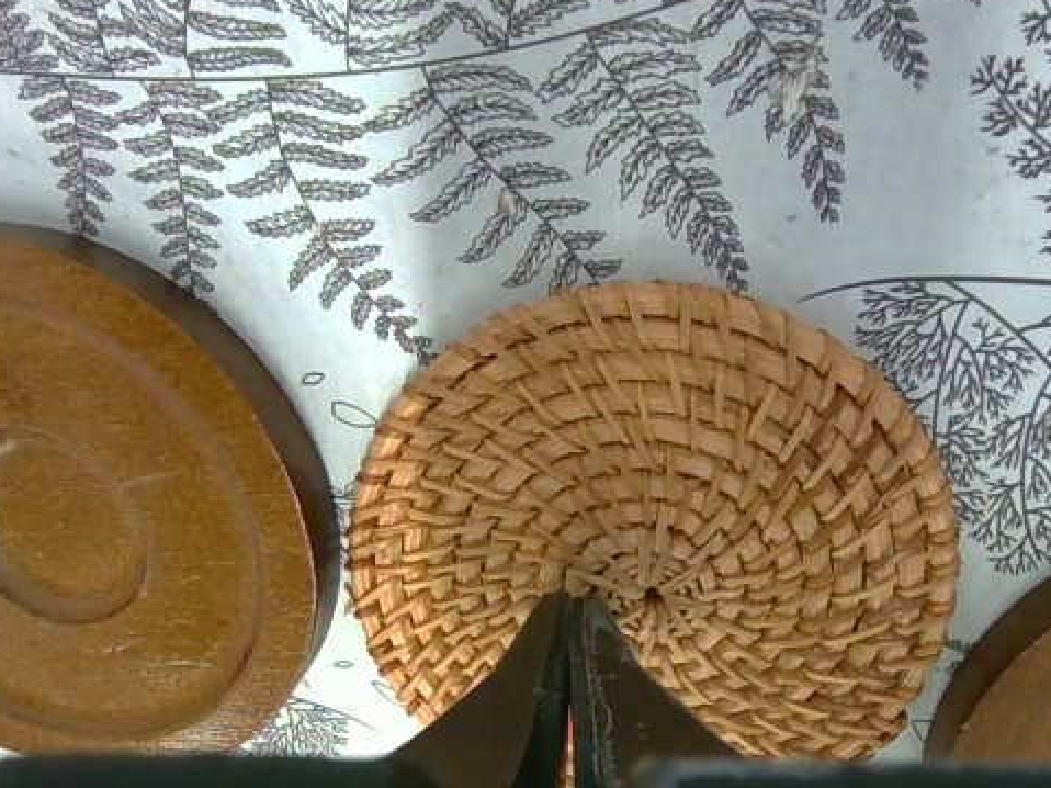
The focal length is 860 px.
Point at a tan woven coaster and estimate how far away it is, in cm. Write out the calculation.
Position in the image: (679, 451)
Edge pixels: (361, 484), (955, 542)
Span in the image = sqrt((955 - 361)**2 + (542 - 484)**2) = 597 px
Actual span ~ 9.9 cm
Depth = focal length * actual span / span in the image = 860 * 9.9 / 597 = 14.3 cm
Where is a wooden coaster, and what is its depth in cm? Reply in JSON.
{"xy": [102, 543], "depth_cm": 16.2}
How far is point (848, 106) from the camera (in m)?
0.121
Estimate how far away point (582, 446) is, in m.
0.140
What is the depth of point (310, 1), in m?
0.124
